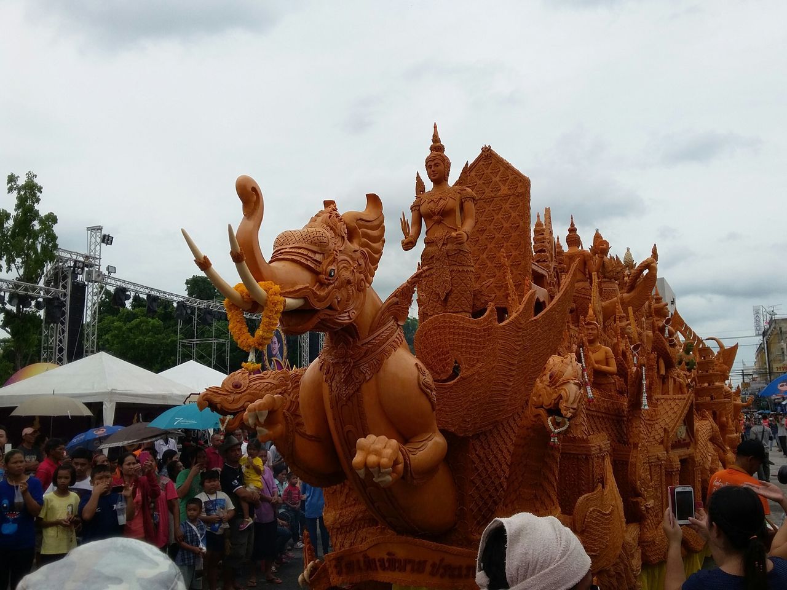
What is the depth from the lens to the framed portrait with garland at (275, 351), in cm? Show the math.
Edges: (277, 328), (281, 370)
Real span parallel to the image plane ≈ 27.5 cm
Apparent span = sqrt((281 - 277)^2 + (370 - 328)^2) = 42 px
Focal length ≈ 640 px
Depth = focal length * real span / apparent span = 640 * 27.5 / 42 = 419.0 cm
